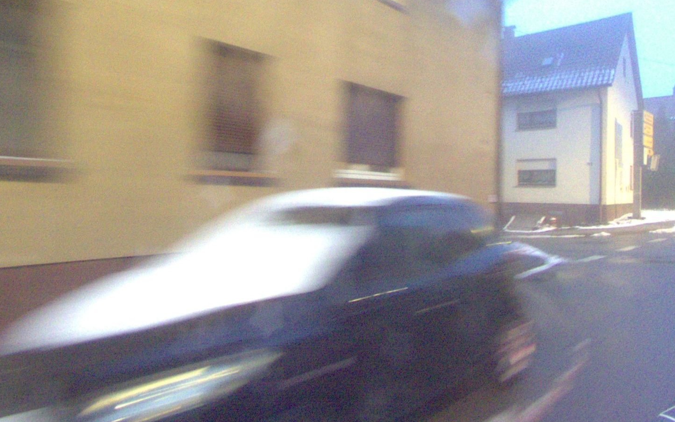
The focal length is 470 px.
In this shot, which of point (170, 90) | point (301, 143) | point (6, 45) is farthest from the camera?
point (301, 143)

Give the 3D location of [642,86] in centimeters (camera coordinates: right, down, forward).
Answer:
(1704, -678, 2725)

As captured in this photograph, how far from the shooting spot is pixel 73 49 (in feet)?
13.6

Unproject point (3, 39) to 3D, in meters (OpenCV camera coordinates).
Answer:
(-2.99, -1.47, 3.87)

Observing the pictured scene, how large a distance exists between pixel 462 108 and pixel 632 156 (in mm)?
20059

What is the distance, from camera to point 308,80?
21.3ft

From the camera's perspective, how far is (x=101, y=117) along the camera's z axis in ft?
14.4

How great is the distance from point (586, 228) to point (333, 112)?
16.8 meters

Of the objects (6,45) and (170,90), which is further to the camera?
(170,90)

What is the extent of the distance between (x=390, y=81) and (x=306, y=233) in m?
4.65

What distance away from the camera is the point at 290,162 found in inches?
246

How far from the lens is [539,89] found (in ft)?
74.5

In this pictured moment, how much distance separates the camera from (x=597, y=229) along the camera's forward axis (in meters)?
19.6

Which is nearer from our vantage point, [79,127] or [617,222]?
[79,127]

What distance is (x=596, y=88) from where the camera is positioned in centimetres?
2177

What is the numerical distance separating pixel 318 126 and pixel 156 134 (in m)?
2.49

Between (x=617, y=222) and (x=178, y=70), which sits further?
(x=617, y=222)

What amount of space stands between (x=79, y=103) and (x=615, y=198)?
77.6 ft

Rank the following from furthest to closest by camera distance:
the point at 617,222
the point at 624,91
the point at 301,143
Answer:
the point at 624,91, the point at 617,222, the point at 301,143

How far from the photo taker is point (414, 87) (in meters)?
8.39

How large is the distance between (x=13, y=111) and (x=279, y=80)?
10.2 ft

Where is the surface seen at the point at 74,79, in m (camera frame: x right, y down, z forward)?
(-2.48, -1.19, 4.15)

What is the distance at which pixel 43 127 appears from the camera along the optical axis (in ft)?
13.6
